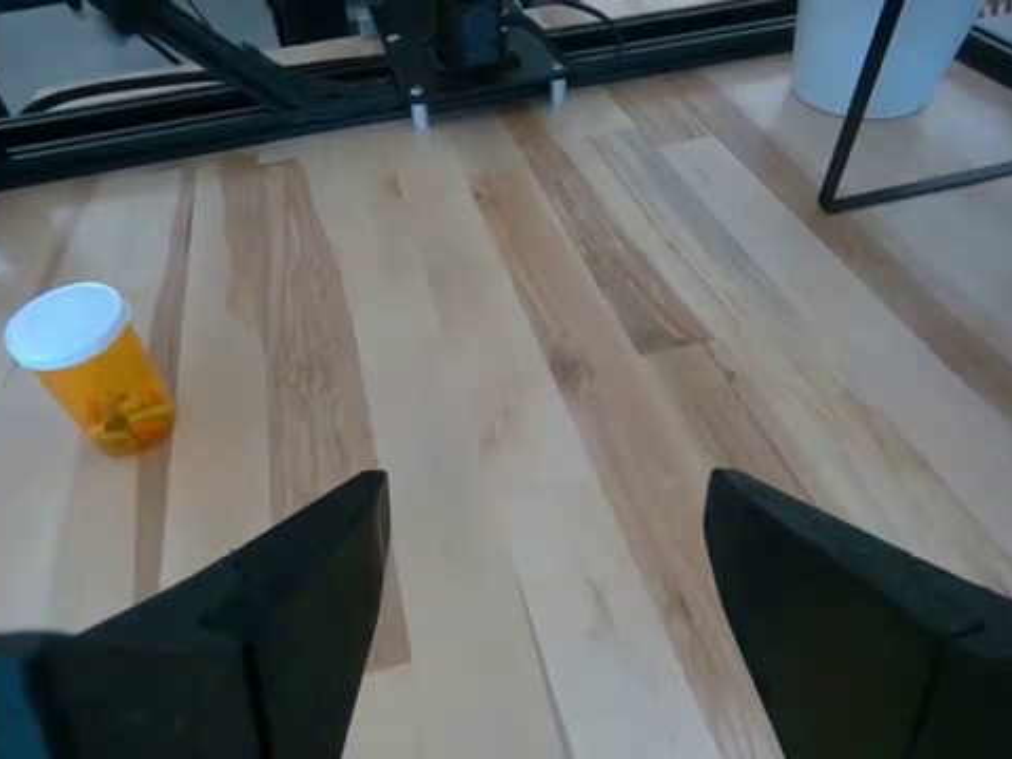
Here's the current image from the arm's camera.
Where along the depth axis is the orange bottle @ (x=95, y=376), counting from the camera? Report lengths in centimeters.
27.5 cm.
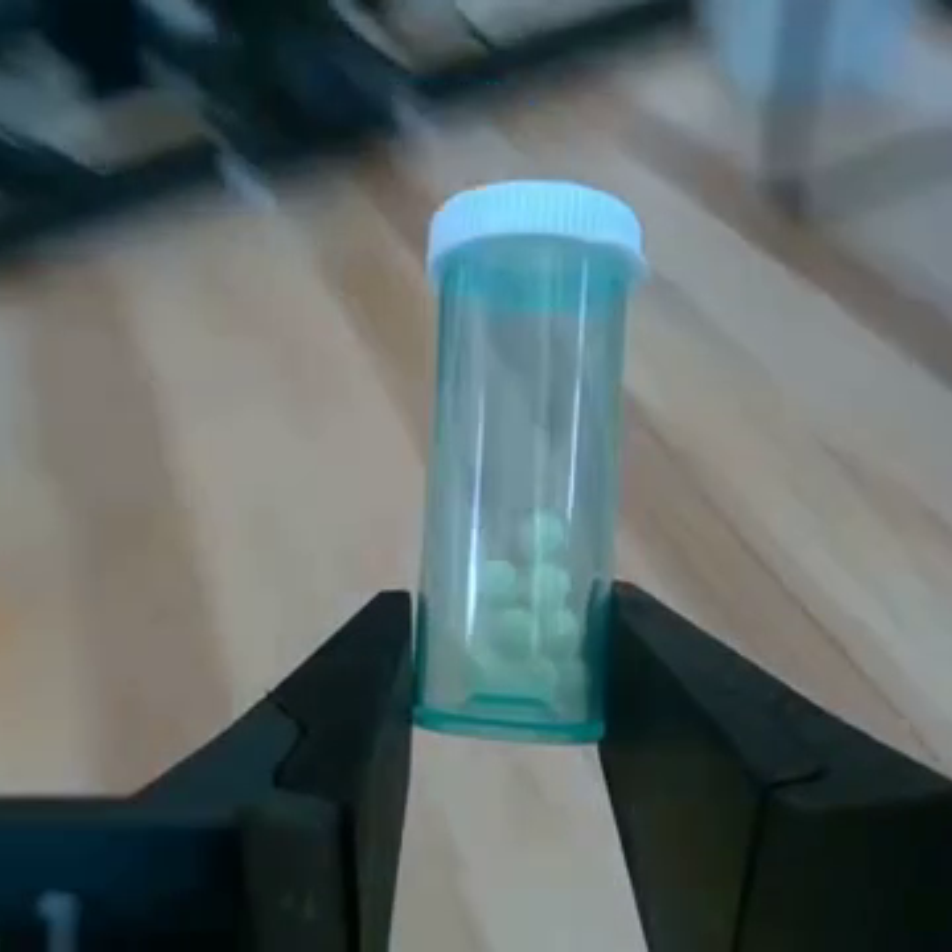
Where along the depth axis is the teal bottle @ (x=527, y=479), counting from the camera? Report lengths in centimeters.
10.3 cm.
